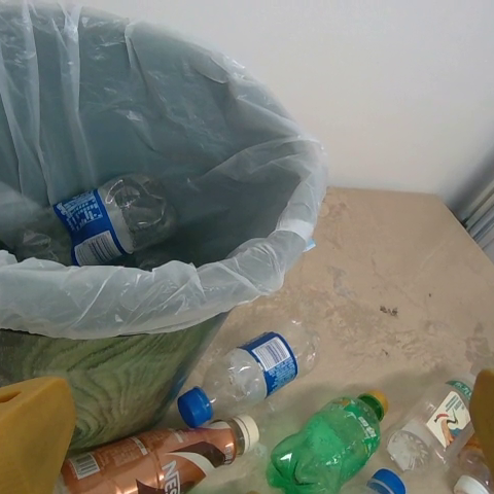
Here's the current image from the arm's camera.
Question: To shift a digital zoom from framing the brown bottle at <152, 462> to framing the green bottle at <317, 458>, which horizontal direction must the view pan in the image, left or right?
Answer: right

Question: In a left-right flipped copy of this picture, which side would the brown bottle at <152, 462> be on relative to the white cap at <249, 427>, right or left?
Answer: right

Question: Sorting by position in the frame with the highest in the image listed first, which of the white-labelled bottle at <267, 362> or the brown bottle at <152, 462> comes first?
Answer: the white-labelled bottle

